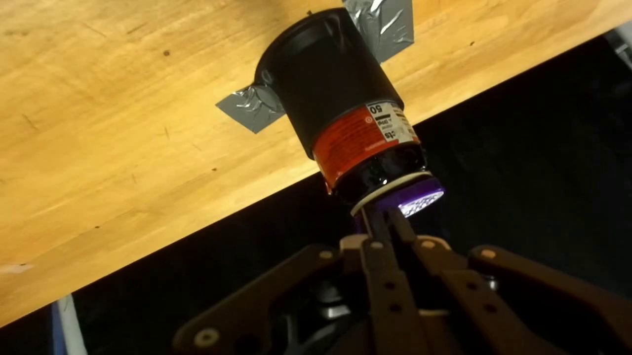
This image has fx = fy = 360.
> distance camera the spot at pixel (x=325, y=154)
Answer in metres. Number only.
0.25
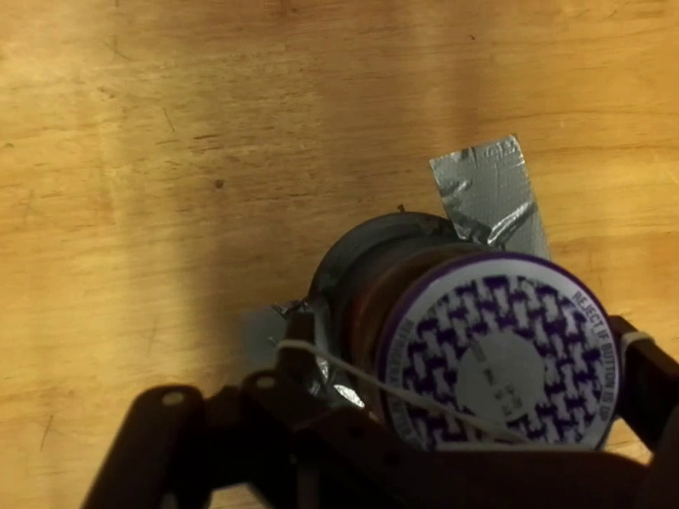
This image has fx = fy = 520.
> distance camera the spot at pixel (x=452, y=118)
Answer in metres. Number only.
0.26
